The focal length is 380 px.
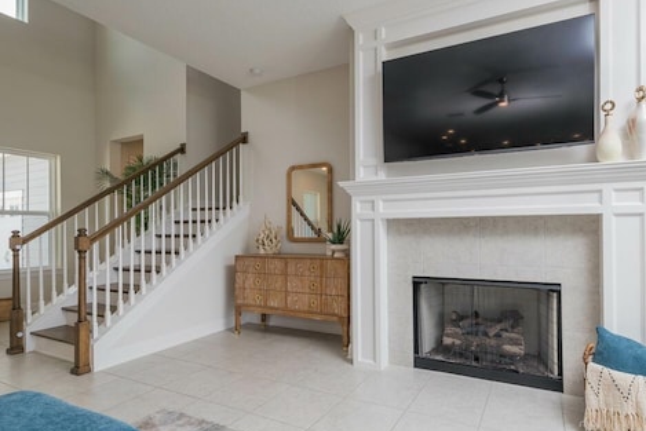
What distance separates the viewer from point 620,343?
1.86 m

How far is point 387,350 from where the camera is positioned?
297 cm

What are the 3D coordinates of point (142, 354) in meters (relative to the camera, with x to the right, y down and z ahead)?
(-1.58, 1.24, 3.53)

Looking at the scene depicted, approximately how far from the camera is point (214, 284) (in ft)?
14.2

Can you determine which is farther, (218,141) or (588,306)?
(218,141)

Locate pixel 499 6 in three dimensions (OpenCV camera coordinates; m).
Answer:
(1.22, -1.44, 2.52)

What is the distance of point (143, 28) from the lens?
352 cm

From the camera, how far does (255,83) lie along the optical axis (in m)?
4.74

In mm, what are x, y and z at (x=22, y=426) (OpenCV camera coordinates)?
(-1001, 713, 1375)

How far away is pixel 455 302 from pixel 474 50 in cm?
189

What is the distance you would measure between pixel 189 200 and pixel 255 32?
229 cm

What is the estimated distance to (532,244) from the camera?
2.46 meters

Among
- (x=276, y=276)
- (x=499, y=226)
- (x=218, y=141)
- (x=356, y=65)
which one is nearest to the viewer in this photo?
(x=499, y=226)

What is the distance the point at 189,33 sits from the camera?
358 centimetres

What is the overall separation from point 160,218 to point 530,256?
14.8 feet

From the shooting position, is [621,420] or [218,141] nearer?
[621,420]

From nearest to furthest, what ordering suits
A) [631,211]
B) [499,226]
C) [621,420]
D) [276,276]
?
1. [621,420]
2. [631,211]
3. [499,226]
4. [276,276]

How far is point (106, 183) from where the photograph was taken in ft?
22.1

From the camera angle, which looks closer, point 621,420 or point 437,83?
point 621,420

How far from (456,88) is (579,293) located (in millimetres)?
1625

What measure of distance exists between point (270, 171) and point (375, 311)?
2409 millimetres

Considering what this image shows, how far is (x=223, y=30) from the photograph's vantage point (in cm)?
351

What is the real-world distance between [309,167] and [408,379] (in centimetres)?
253
